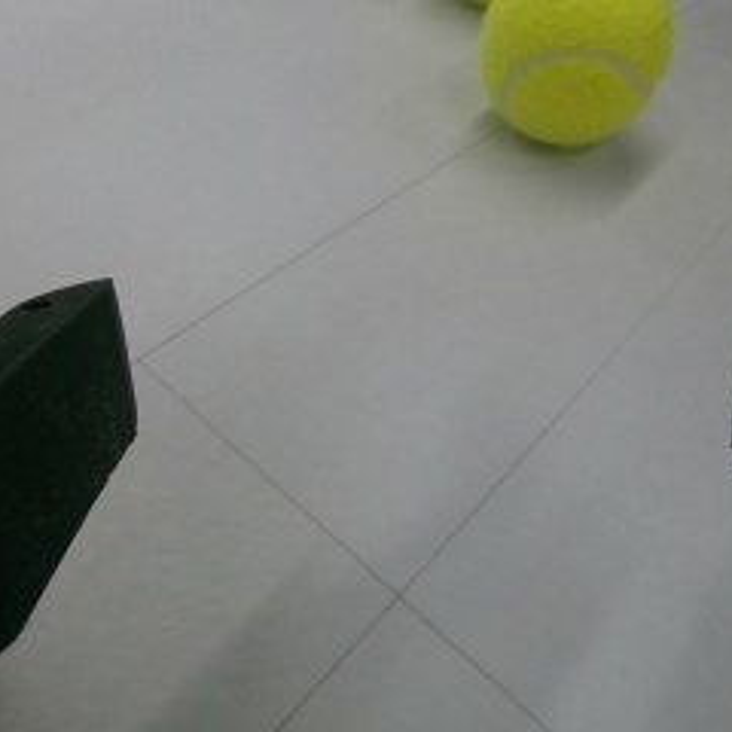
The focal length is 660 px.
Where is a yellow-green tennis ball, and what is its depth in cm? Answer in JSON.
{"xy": [574, 53], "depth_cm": 21.2}
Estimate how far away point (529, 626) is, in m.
0.136
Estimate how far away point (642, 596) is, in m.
0.142
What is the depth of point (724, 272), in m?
0.217
